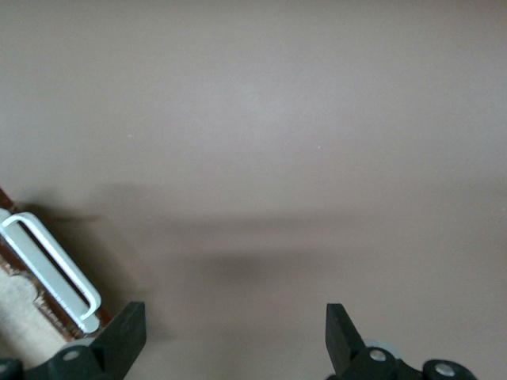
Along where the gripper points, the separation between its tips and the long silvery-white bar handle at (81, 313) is 0.231 m.
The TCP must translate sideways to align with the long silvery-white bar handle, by 0.223 m left.
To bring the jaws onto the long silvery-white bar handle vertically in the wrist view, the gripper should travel 0.149 m down.
